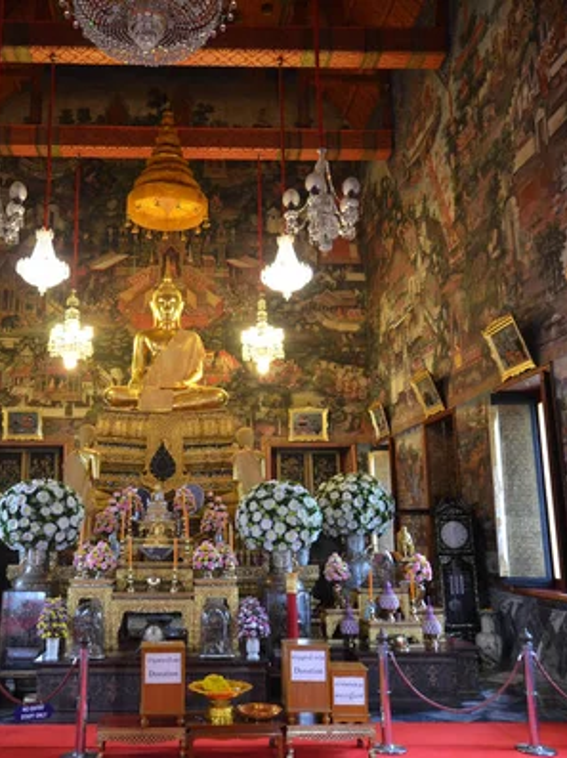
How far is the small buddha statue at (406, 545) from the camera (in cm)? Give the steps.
Endpoints: (405, 525), (404, 561)
Physical size ≈ 33.9 cm
Size in the image = sqrt((405 - 404)^2 + (561 - 525)^2) = 36 px
Focal length ≈ 700 px
Distance from the camera = focal length * physical size / size in the image = 700 * 33.9 / 36 = 659.2 cm
